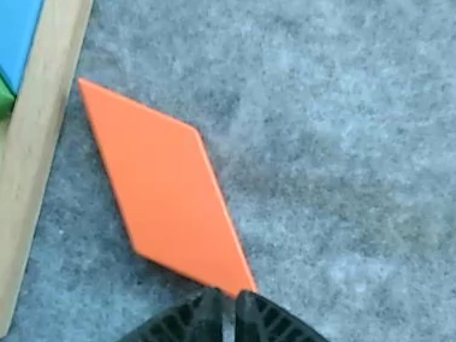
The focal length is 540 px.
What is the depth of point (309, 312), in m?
0.143
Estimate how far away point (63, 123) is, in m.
0.147
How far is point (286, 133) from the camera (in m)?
0.151
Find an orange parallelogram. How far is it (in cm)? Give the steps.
Location: (178, 224)
Opposite edges: (117, 202), (212, 167)
Span in the image = sqrt((212 - 117)^2 + (202 - 167)^2) = 101 px
True span ≈ 2.5 cm
Distance = focal length * true span / span in the image = 540 * 2.5 / 101 = 13.4 cm
